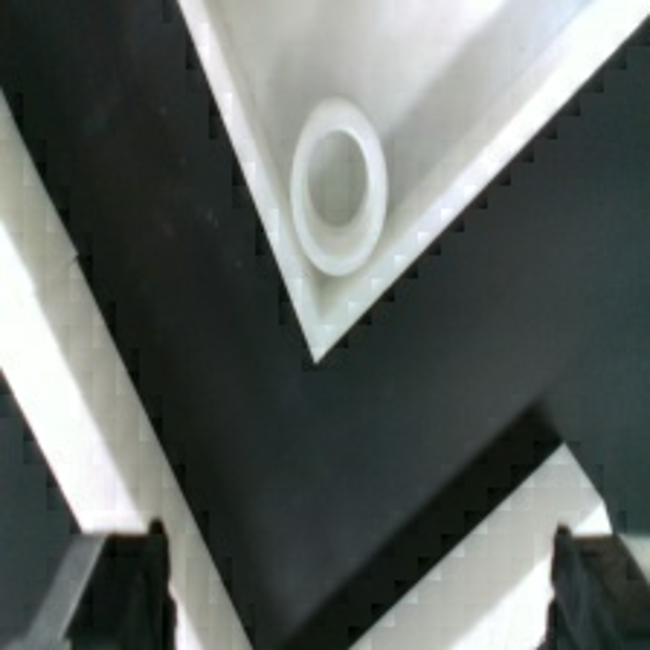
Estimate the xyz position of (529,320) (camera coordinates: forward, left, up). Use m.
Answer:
(0.153, -0.066, 0.000)

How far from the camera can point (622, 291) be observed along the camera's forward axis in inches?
6.05

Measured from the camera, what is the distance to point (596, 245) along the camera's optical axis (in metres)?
0.150

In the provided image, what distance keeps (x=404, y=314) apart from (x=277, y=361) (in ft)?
0.140

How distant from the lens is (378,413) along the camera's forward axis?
15.5 cm

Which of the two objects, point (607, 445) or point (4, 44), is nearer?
point (4, 44)

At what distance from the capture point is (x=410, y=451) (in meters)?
0.158

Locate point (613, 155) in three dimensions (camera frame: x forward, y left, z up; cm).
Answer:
(14.5, -9.0, 2.9)

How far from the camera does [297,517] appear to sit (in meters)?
0.161

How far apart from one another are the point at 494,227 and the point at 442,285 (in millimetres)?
19

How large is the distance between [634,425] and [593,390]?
0.019 meters

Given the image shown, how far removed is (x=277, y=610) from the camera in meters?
0.169

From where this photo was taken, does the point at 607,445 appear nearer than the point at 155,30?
No

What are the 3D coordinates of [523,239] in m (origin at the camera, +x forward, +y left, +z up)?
(0.148, -0.062, 0.015)

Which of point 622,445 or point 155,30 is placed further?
point 622,445

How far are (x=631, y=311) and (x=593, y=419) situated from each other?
24mm

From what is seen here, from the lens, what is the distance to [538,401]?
0.158 metres

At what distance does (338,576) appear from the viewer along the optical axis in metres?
0.167

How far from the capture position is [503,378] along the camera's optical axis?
156mm

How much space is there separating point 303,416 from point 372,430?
0.024 metres
